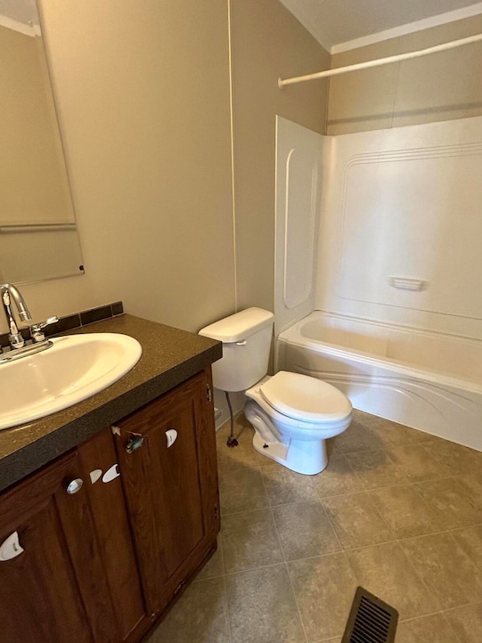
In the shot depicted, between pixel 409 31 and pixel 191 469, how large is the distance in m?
2.69

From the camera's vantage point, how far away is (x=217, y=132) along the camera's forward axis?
4.76 ft

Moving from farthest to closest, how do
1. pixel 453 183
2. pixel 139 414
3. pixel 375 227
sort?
pixel 375 227 → pixel 453 183 → pixel 139 414

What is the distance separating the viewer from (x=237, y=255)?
68.1 inches

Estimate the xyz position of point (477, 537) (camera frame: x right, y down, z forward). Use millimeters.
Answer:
(999, 905, 1318)

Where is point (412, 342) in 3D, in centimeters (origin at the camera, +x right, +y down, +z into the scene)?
(130, 15, 234)

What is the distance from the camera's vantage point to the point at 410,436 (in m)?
1.88

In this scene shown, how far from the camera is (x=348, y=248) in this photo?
2449 mm

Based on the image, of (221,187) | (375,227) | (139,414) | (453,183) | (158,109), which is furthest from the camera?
(375,227)

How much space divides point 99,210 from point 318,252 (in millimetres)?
1860

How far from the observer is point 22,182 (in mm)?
933

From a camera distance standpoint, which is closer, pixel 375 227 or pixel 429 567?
pixel 429 567

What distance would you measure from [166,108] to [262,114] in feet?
2.18

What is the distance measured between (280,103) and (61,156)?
1.33m

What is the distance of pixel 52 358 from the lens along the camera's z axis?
928 millimetres

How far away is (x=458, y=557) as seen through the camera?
125cm

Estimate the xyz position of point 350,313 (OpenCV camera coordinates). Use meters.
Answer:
(0.92, -0.08, 2.59)

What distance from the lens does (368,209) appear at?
228 centimetres

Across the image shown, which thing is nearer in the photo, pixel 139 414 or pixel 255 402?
pixel 139 414

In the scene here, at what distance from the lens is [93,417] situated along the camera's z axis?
0.67 meters

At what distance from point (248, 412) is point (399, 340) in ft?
4.46

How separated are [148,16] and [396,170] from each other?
5.69ft

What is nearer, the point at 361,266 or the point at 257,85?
the point at 257,85
